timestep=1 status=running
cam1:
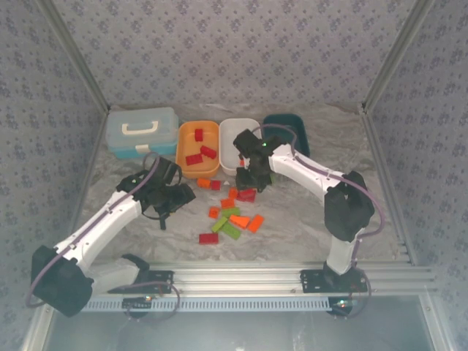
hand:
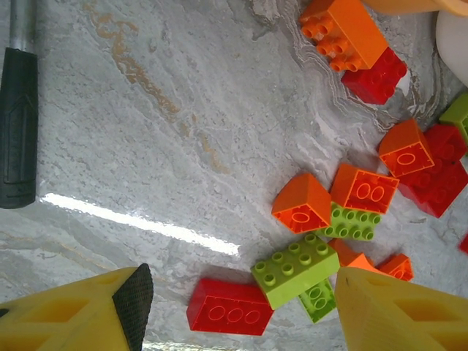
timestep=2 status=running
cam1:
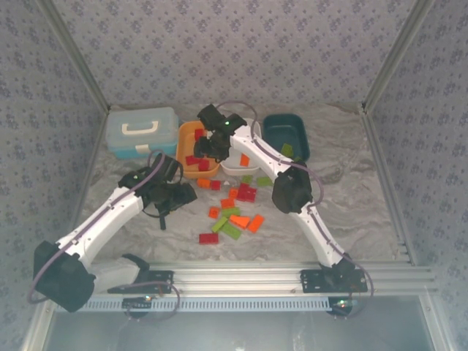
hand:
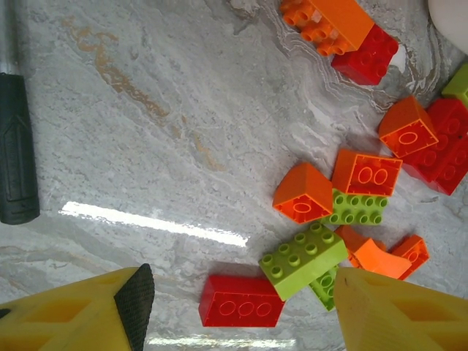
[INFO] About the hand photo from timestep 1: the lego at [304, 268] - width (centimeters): 4
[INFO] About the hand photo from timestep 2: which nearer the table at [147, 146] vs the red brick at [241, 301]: table
